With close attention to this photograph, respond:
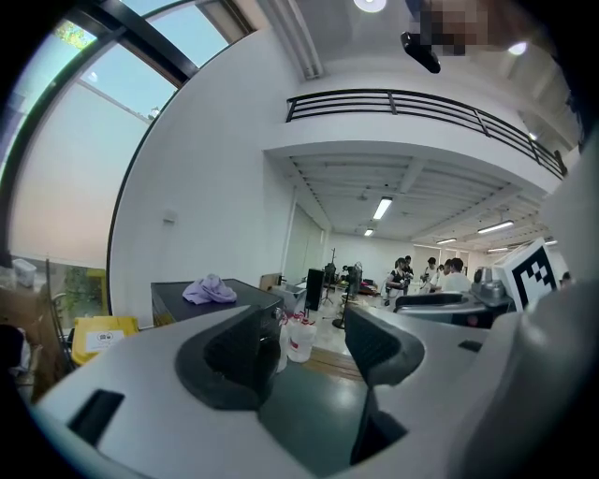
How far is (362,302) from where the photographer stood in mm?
3508

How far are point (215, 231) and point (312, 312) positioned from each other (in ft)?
9.538

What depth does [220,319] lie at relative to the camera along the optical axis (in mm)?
81

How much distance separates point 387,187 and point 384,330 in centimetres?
296.9

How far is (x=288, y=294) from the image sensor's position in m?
2.008

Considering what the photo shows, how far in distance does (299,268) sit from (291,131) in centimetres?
335.9

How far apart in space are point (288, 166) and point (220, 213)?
1523mm

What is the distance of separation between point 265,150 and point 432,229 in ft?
16.945

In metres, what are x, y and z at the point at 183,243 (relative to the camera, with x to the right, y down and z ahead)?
(-0.937, 0.046, 0.917)

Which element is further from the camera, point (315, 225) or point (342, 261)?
point (342, 261)

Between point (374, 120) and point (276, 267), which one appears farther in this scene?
point (276, 267)

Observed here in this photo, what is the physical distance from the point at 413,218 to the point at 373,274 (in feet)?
9.611

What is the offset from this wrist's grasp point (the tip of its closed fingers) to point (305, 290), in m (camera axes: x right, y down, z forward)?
(0.040, 0.855, 2.224)

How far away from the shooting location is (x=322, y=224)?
18.305 feet

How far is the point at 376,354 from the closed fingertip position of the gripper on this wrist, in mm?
61

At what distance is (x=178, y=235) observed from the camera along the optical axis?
870mm

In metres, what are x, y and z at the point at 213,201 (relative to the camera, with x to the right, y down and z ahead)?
(-0.814, -0.333, 1.144)

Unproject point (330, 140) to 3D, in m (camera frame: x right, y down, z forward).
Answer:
(0.305, -1.061, 1.343)

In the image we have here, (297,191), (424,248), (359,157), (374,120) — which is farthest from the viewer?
(424,248)

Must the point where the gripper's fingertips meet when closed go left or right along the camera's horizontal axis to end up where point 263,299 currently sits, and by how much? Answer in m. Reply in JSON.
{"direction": "left", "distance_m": 0.225}

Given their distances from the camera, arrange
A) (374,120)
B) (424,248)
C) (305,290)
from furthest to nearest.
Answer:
(424,248)
(305,290)
(374,120)

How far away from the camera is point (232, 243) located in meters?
1.430

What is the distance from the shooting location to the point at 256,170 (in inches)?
64.10

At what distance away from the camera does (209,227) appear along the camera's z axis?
44.65 inches

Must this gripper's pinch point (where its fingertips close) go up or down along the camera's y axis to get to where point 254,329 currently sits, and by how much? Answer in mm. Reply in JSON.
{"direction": "down", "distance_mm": 22}

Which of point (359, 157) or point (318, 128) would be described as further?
point (359, 157)

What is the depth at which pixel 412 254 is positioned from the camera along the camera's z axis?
508.8 centimetres
